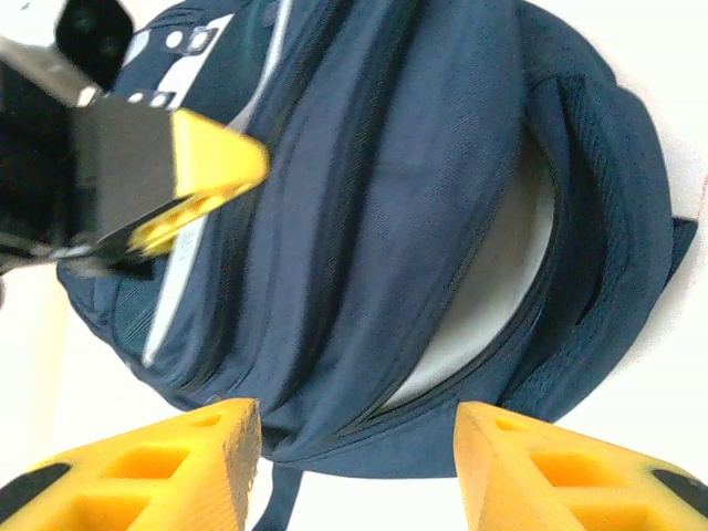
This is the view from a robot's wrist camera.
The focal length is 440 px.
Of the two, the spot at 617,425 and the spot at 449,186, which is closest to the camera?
The spot at 449,186.
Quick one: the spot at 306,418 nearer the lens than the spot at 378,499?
Yes.
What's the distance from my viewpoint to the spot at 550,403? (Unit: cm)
19.9 cm.
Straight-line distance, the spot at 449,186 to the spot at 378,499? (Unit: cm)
19.6 cm.
